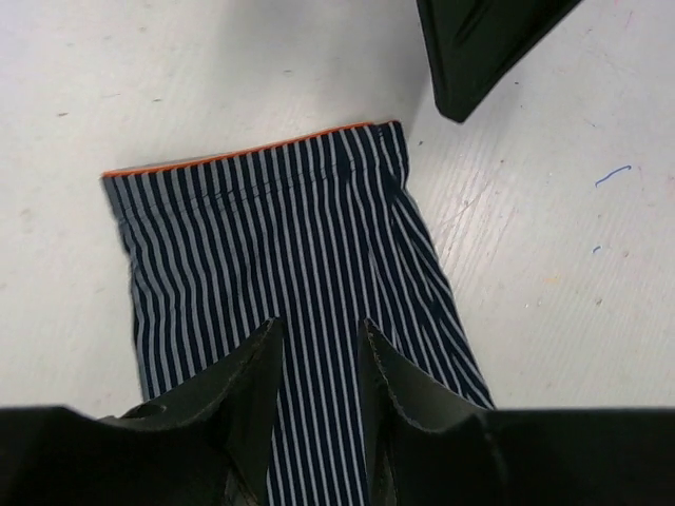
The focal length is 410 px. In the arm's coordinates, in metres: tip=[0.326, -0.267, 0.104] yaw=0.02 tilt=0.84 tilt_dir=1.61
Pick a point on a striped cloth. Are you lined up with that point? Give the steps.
Striped cloth: pixel (303, 231)
Spot straight below the gripper: (329, 299)
Offset right in the picture ≈ -0.015 m
Offset up in the picture ≈ 0.038 m
Picture right, in the arm's axes = (cos(yaw), sin(yaw)) = (cos(0.02), sin(0.02)) = (1.000, 0.020)
Picture up, in the arm's axes = (-sin(yaw), cos(yaw)) = (-0.020, 1.000)
Move = offset right · picture right + offset up · picture up = -0.015 · (1.000, 0.020) + 0.038 · (-0.020, 1.000) = (-0.016, 0.038) m
Goal = tip + move = (0.326, -0.267) + (-0.016, 0.038) = (0.310, -0.229) m
Distance to move = √((-0.016)² + 0.038²) = 0.041 m
Lined up (within 0.02 m)? 0.041 ≥ 0.02, so no
